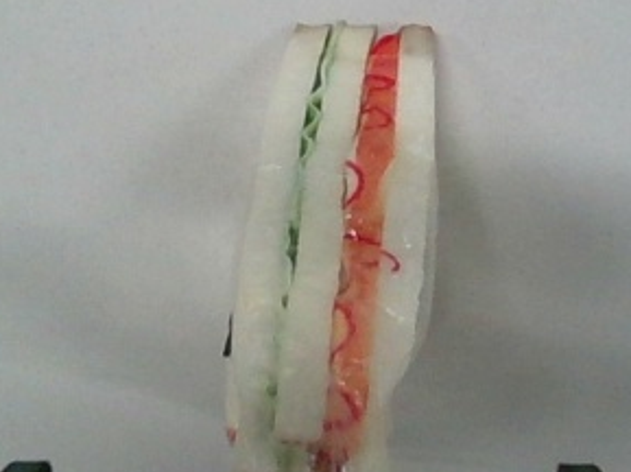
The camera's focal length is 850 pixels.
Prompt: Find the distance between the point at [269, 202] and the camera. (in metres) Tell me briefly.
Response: Estimated at 0.241 m.

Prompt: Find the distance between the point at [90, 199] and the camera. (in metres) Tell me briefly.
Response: Estimated at 0.303 m.

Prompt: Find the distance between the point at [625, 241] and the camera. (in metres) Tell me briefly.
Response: Estimated at 0.287 m.

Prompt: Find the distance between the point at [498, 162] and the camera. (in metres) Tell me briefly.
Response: Estimated at 0.284 m.

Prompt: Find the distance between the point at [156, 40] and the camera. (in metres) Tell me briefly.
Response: Estimated at 0.285 m.

